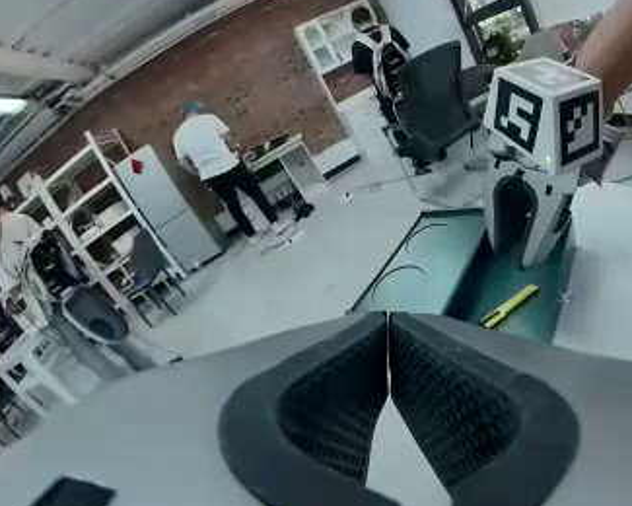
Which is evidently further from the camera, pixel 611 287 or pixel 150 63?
pixel 150 63

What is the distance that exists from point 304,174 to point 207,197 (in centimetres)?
155.8

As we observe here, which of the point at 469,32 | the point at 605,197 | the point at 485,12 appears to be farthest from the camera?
the point at 469,32

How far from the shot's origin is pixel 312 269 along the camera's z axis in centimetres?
257.7

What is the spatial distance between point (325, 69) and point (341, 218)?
7.588 ft

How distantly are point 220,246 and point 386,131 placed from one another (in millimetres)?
2894

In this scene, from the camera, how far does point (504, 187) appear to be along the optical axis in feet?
0.858

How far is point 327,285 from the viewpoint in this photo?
2271 mm

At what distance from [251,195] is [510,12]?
12.095 ft

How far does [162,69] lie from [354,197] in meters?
3.353

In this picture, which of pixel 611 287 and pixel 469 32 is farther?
pixel 469 32

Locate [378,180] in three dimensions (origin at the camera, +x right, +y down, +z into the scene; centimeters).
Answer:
(73.9, -87.0, 342.8)

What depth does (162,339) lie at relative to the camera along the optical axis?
9.825ft

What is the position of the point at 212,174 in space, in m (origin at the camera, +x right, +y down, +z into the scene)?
(-1.147, -0.811, 3.162)

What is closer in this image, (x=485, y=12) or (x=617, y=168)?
(x=617, y=168)

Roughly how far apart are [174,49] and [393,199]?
376.5cm

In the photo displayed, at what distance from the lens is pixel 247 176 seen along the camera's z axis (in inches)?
132.01

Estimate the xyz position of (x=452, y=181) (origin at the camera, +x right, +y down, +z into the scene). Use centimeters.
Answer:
(122.1, -60.8, 240.7)

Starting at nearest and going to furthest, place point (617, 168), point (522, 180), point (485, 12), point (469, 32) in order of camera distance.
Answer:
point (522, 180), point (617, 168), point (485, 12), point (469, 32)

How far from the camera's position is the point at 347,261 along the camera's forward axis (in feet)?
7.799

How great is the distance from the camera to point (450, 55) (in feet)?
4.984

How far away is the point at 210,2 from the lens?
10.790 feet

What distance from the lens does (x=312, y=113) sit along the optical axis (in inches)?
163.69
